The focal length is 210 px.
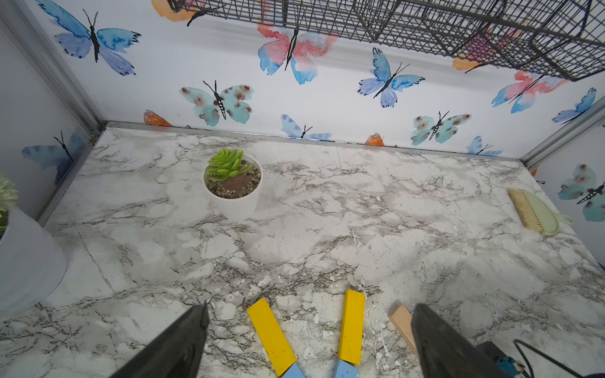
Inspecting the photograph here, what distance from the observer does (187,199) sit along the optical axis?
0.393m

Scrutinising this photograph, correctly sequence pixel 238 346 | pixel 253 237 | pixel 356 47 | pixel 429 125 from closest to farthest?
pixel 238 346 → pixel 253 237 → pixel 356 47 → pixel 429 125

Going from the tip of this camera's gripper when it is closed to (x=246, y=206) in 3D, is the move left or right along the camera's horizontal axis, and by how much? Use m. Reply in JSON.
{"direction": "left", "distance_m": 0.097}

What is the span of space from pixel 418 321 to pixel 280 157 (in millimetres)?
430

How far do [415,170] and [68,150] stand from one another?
30.32 inches

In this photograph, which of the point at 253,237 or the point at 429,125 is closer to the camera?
the point at 253,237

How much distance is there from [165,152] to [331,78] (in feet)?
1.234

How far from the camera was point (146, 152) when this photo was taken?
16.95 inches

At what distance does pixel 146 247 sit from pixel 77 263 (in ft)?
0.289

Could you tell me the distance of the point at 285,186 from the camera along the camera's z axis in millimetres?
445

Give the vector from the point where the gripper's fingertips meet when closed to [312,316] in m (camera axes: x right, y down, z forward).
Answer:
(0.011, 0.129, 0.234)

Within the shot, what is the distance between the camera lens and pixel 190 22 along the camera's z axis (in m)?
0.358

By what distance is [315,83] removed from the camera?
45.4cm

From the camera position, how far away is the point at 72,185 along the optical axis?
369mm

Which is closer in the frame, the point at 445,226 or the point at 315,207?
the point at 315,207

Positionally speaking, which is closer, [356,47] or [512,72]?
[356,47]

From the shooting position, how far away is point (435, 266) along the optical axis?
0.408 m

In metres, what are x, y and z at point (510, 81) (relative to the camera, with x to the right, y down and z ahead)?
(0.471, -0.239, 0.485)

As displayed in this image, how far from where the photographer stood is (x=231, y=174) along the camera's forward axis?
0.326m

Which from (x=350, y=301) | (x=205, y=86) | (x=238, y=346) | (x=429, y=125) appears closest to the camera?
(x=238, y=346)

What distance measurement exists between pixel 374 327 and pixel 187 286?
29.6 centimetres

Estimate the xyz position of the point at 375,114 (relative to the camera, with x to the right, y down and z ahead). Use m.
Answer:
(0.175, -0.181, 0.525)

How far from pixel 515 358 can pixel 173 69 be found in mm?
773

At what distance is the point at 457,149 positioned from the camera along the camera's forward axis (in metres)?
0.634

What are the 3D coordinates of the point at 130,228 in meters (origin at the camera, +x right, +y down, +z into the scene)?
(-0.289, 0.055, 0.349)

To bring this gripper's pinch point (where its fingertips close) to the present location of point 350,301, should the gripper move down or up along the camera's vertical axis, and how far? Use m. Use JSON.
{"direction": "down", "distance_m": 0.110}

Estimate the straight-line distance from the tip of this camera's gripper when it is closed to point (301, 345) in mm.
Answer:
264
